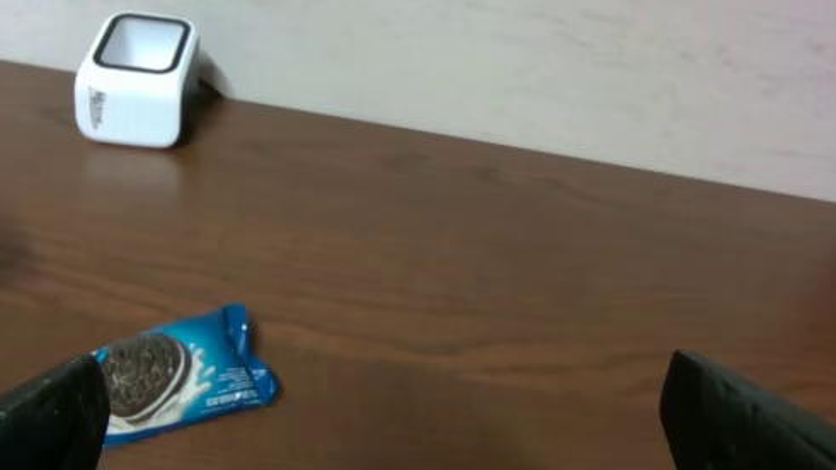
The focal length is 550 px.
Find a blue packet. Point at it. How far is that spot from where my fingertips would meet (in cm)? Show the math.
Where the fingertips would meet: pixel (375, 406), depth ≈ 9.5 cm
Blue packet: pixel (186, 375), depth ≈ 25.5 cm
Forward = object depth - fingertip depth = 25.5 - 9.5 = 16.0 cm
Right of the fingertips ≈ -8.8 cm
Down from the fingertips ≈ 4.5 cm
Straight-line distance = √(forward² + right² + down²) = √(16.0² + (-8.8)² + 4.5²) = 18.8 cm
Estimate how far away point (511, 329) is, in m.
0.36
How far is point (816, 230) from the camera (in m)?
0.56
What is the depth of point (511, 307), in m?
0.38
